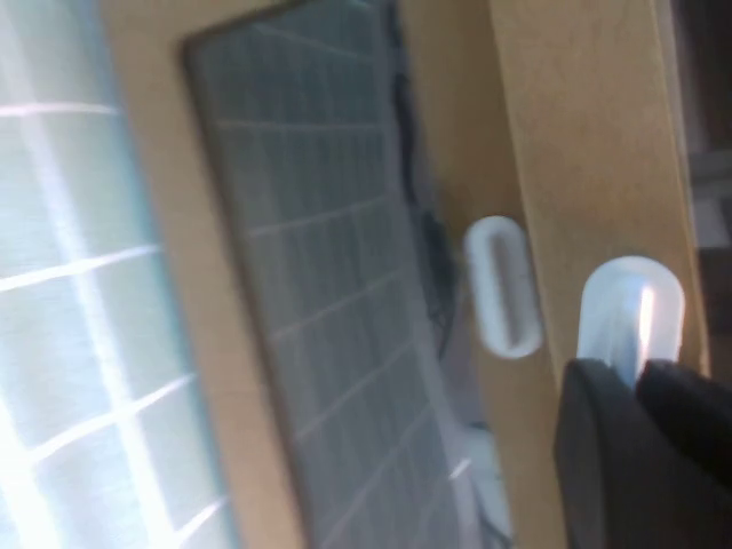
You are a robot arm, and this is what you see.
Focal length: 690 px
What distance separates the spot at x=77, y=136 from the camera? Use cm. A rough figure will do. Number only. 23
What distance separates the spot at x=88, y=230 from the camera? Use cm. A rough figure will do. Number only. 23
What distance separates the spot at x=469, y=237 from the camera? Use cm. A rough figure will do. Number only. 18
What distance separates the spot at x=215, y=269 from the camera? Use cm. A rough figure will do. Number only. 23
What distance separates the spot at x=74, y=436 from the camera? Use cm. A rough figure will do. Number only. 22
